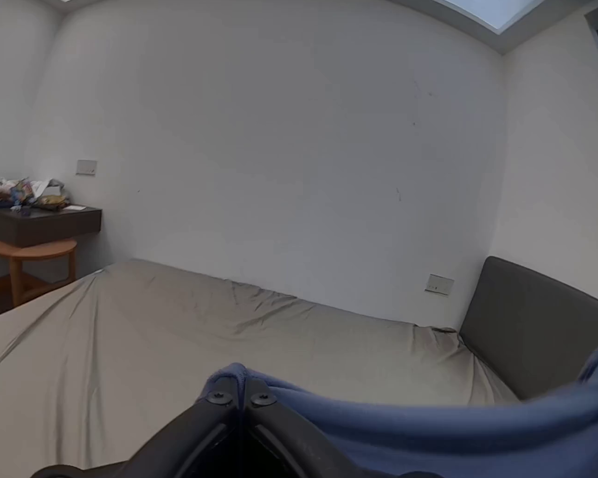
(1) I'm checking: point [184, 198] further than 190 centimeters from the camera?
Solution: No.
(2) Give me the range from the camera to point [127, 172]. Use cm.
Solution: 124
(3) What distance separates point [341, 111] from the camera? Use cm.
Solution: 124
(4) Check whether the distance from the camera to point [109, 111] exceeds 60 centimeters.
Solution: Yes.
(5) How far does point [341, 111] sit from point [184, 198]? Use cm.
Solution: 92
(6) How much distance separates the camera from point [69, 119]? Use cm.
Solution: 117
